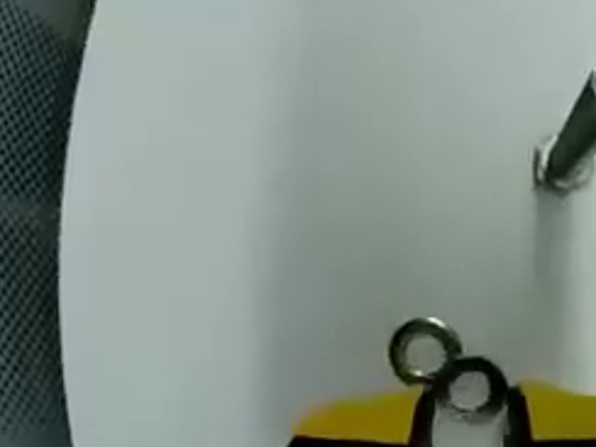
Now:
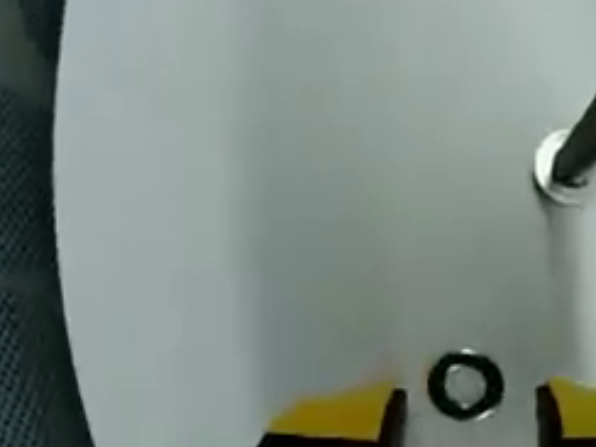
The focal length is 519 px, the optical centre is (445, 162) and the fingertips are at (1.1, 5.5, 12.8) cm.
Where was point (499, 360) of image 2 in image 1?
[468, 338]
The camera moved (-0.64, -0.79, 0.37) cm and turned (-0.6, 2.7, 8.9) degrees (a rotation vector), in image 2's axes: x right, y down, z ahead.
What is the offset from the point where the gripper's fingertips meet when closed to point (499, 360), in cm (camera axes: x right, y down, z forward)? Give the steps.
In image 1: (468, 338)
Lens distortion: too large to triangulate
Depth by eye ≈ 12.8 cm
Right of the camera ≈ 1.4 cm
Down from the camera ≈ 5.2 cm
From the fingertips = (right, down, depth) − fingertips = (1.4, 5.2, 12.8) − (1.1, 5.5, 12.8) = (0.3, -0.3, 0.0) cm
Would closing now pinch that exact spot? yes
